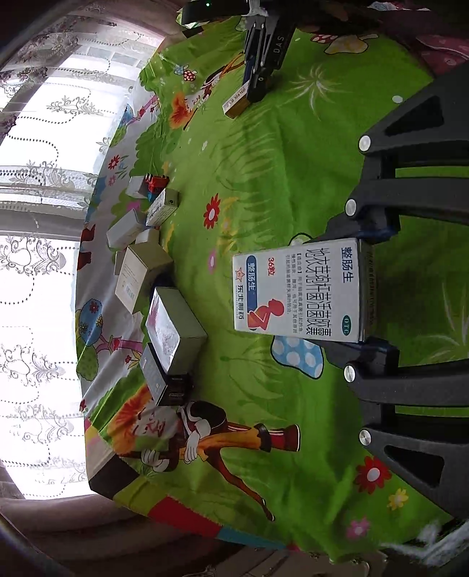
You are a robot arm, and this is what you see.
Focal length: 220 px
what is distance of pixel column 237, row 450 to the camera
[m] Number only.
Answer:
0.165
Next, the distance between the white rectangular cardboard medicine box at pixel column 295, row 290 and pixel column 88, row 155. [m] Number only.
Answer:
0.671
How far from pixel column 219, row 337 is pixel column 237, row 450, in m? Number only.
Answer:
0.115
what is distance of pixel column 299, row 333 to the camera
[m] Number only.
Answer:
0.090
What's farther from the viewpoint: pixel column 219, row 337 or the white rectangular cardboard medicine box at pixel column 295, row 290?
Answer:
pixel column 219, row 337
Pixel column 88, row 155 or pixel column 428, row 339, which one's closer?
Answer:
pixel column 428, row 339
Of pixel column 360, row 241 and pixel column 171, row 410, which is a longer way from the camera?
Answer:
pixel column 171, row 410
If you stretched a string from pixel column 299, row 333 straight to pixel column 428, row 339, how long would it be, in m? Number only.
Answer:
0.083
